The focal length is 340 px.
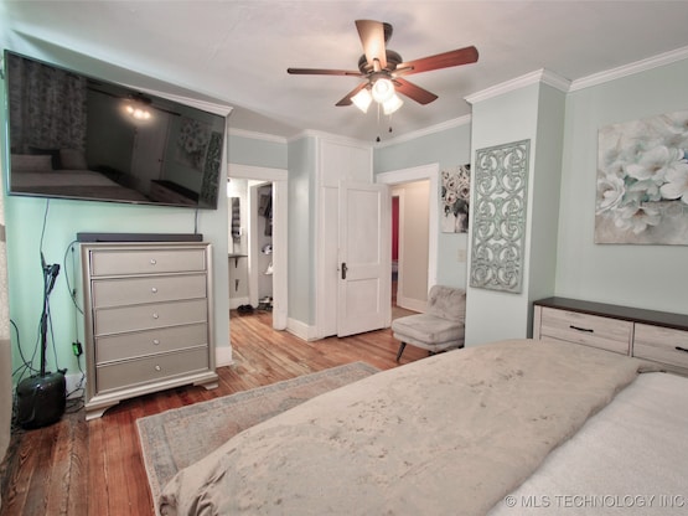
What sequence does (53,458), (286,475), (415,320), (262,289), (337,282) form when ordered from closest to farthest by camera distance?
(286,475) → (53,458) → (415,320) → (337,282) → (262,289)

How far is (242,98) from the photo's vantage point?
2.93 m

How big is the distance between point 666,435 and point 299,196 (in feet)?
12.0

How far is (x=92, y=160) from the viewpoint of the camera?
2243mm

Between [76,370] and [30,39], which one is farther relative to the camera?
[76,370]

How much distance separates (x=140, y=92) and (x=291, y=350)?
2.77 metres

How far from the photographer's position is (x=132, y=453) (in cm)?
196

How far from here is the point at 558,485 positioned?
84cm

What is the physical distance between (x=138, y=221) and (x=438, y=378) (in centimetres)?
263

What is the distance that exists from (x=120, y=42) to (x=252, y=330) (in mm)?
3380

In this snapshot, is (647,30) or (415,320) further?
(415,320)

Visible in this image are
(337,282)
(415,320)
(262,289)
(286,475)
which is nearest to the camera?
(286,475)

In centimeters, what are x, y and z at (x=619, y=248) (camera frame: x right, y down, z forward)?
(202, -7, 260)

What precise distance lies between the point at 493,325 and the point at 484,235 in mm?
775

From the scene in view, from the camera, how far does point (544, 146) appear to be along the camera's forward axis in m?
2.69

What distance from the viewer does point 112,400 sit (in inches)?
90.9

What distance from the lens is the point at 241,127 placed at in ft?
12.1

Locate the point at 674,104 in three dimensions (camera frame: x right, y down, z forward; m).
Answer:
(2.20, -1.02, 2.37)

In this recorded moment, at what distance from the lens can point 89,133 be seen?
219 cm

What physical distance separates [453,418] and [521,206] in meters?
2.12

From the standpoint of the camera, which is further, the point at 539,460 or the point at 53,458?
the point at 53,458

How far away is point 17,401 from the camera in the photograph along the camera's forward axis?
2101 millimetres

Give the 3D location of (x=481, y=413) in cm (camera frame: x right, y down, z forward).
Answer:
(45, 51, 113)
